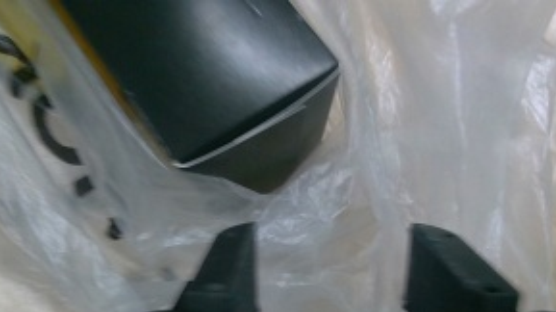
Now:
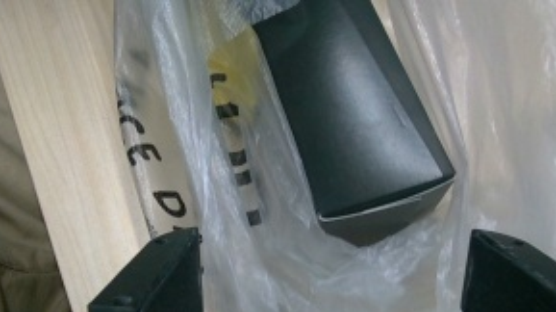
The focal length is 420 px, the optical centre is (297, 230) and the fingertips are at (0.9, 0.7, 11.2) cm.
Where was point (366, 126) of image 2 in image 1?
[208, 25]
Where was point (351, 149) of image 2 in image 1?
[195, 60]
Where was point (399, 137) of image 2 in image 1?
[255, 32]
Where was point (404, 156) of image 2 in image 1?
[268, 55]
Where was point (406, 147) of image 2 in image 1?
[268, 42]
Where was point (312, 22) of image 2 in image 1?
out of view
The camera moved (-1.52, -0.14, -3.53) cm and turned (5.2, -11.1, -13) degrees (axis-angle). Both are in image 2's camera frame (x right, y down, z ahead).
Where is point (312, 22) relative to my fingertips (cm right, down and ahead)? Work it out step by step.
Same point in image 1: out of view, so can't triangulate
Estimated depth: about 16.8 cm
Right of the camera = (x - centre x) * depth / focal length = (312 - 297) * 16.8 / 420 = 0.6 cm
Down from the camera = (y - centre y) * depth / focal length = (22 - 230) * 16.8 / 420 = -8.3 cm
Offset = (right, down, depth) - fingertips = (0.6, -8.3, 16.8) - (0.9, 0.7, 11.2) = (-0.3, -9.0, 5.6) cm
Between the fingers? no
